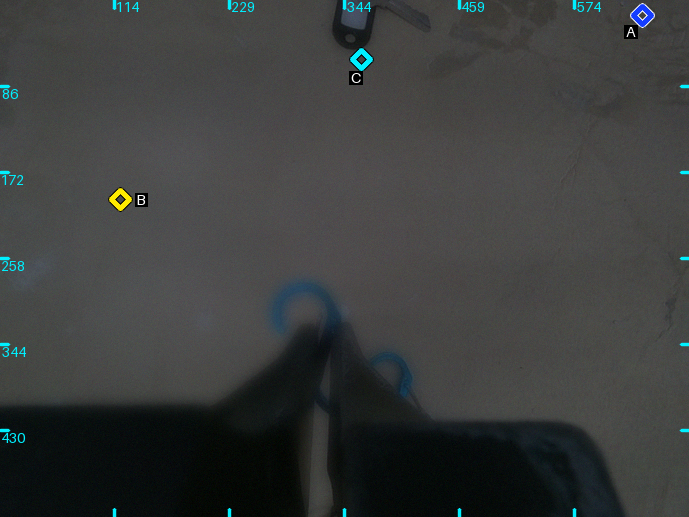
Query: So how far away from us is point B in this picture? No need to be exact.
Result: 212 mm
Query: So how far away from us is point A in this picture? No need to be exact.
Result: 255 mm
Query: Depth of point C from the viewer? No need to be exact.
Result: 233 mm
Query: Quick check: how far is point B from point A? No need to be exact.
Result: 323 mm
